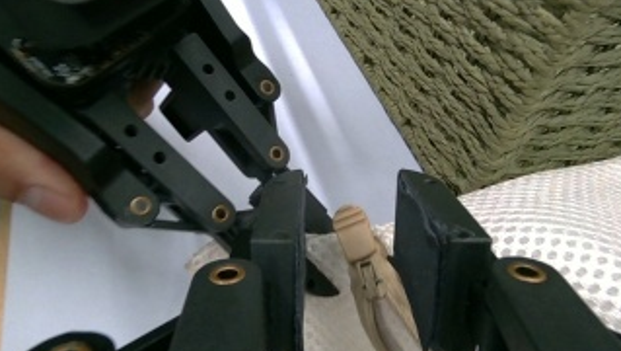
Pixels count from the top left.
- What's the camera depth reading for the spot at 12,190? Say it as you would aloud.
- Ten centimetres
- What's the z-distance of the spot at 516,289 from the camera? Say it as you would aloud.
- Six centimetres
- how far apart the spot at 417,252 and the spot at 12,190
Say it as you would aloud.
- Ten centimetres
- Depth to the spot at 440,92, please. Say it as you would aloud.
- Nineteen centimetres
